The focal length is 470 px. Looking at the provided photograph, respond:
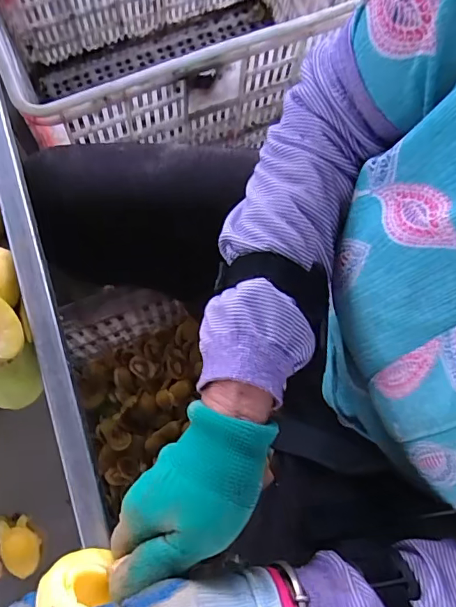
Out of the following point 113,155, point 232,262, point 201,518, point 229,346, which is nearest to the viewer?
point 201,518

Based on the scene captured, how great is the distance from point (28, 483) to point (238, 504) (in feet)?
0.730

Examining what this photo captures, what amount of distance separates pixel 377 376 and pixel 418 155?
0.124 metres

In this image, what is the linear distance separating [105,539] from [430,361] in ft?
0.762

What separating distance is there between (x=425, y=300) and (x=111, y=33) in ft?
2.770

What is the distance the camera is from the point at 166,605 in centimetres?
21.0

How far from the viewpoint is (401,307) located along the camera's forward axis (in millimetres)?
268

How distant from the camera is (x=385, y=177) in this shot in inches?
11.00

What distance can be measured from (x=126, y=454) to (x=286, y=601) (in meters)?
0.467

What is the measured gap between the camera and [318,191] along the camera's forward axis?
0.305m

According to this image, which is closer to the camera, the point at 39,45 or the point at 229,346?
the point at 229,346

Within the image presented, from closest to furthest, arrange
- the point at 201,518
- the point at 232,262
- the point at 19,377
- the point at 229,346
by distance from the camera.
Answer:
1. the point at 201,518
2. the point at 229,346
3. the point at 232,262
4. the point at 19,377

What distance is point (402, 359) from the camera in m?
0.272

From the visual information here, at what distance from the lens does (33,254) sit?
1.186ft

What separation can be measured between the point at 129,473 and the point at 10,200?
44.1 cm

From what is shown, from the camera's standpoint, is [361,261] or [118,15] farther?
[118,15]

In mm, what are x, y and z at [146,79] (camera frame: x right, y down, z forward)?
(-106, -271, 601)

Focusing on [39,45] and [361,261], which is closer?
[361,261]

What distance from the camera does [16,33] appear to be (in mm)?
789

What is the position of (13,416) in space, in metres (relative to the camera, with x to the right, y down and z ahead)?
(-0.183, 0.099, 0.376)

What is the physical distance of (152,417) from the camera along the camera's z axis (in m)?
0.680

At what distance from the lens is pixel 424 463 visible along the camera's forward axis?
0.907 feet

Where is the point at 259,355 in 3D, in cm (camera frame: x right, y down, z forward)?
(1.6, 3.1, 26.3)
